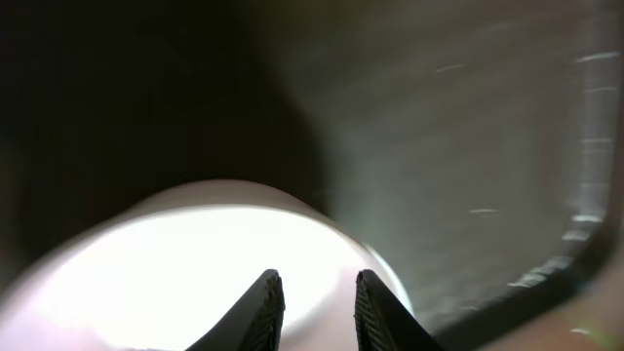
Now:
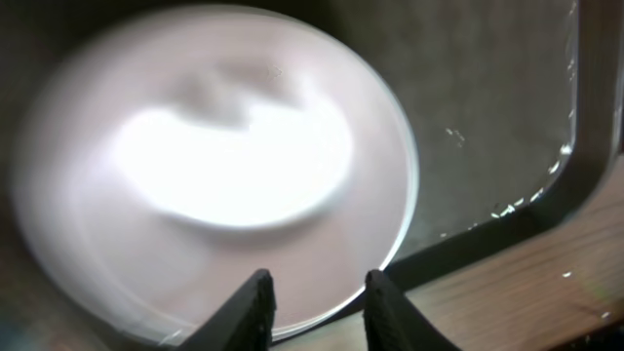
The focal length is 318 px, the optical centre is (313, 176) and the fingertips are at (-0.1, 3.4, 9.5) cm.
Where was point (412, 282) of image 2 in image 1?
out of view
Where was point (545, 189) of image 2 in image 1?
[561, 255]
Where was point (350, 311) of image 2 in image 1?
out of view
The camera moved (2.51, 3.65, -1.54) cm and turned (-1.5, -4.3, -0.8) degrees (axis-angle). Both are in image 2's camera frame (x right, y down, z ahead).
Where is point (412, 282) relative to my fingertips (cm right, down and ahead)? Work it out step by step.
Match in image 1: out of view, so can't triangulate
Depth ≈ 18.6 cm
Right of the camera = (x − centre x) × depth ÷ focal length = (412 − 313) × 18.6 ÷ 318 = 5.8 cm
Down from the camera = (y − centre y) × depth ÷ focal length = (282 − 176) × 18.6 ÷ 318 = 6.2 cm
From the fingertips = (right, down, depth) − fingertips = (5.8, 6.2, 18.6) − (-0.1, 3.4, 9.5) = (5.9, 2.8, 9.1) cm
Is that point where the fingertips would close? no
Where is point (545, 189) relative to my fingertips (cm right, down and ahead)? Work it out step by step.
Match in image 1: (561, 255)
Lens distortion: small
With the camera's turn undone = (561, 255) rotated by (1.5, 4.3, 0.8) degrees = (599, 255)
Parallax in y = 255 − 189 = 66 px
Pixels from centre = 255 − 176 = 79 px
Depth = (focal length × move down − pixels from centre × move ahead) ÷ parallax = (318 × 3.65 − 79 × (-1.54)) ÷ 66 = (1160.7 − (-121.66)) ÷ 66 = 1282.36 ÷ 66 = 19.4 cm
Right of the camera = (x − centre x) × depth ÷ focal length = (545 − 313) × 19.4 ÷ 318 = 14.2 cm
Down from the camera = (y − centre y) × depth ÷ focal length = (189 − 176) × 19.4 ÷ 318 = 0.8 cm
From the fingertips = (right, down, depth) − fingertips = (14.2, 0.8, 19.4) − (-0.1, 3.4, 9.5) = (14.3, -2.6, 9.9) cm
Is that point where the fingertips would close? no
